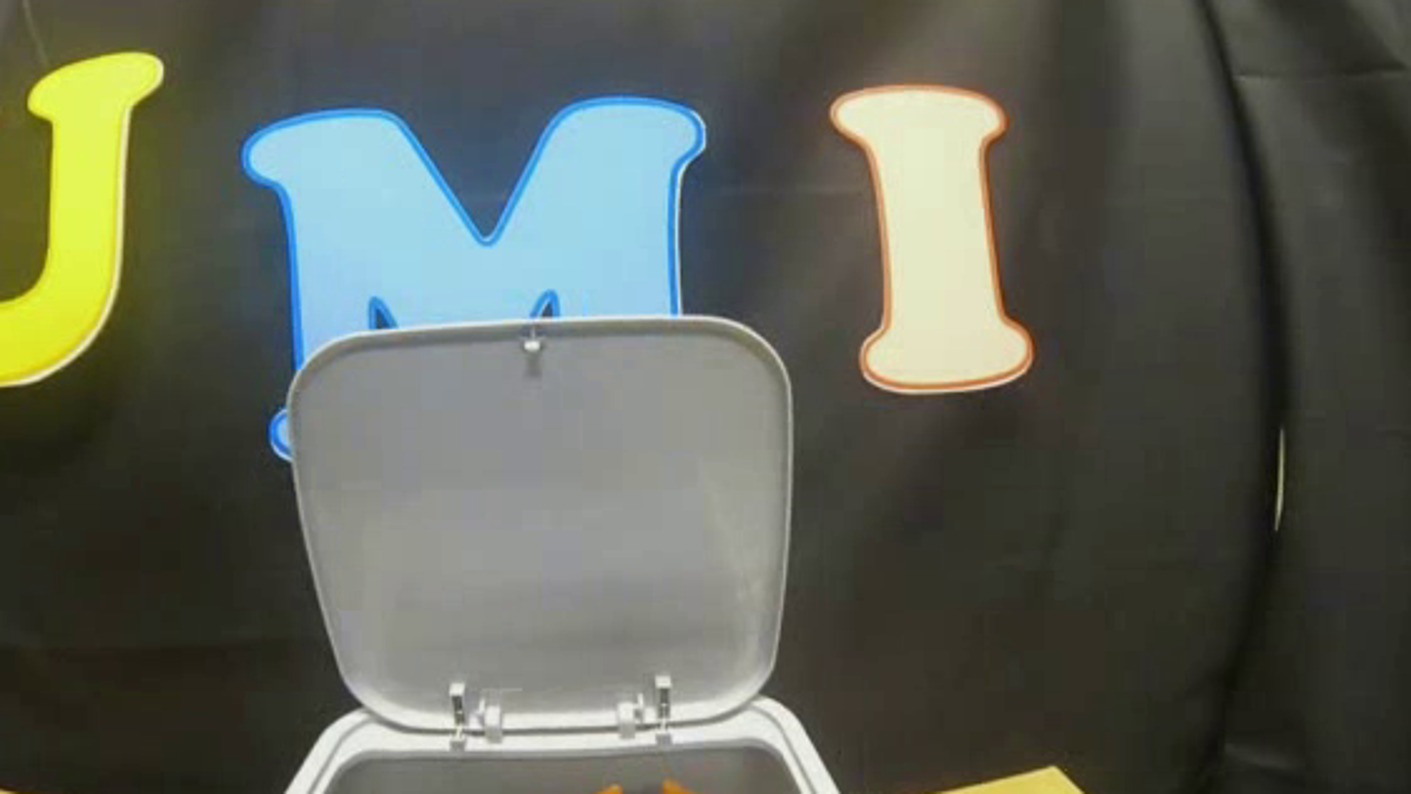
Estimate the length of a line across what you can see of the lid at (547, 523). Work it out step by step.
Real span ≈ 20.2 cm
Opposite edges: (302, 523), (787, 523)
Span in pixels = 787 − 302 = 485 px
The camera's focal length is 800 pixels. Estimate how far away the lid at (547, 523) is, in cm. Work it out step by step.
Depth = focal length × real span / span in pixels = 800 × 20.2 / 485 = 33.3 cm
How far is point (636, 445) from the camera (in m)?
0.315
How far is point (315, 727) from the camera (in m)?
0.563
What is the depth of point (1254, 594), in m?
0.670
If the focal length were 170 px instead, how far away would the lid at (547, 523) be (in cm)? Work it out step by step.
Depth = focal length × real span / span in pixels = 170 × 20.2 / 485 = 7.1 cm
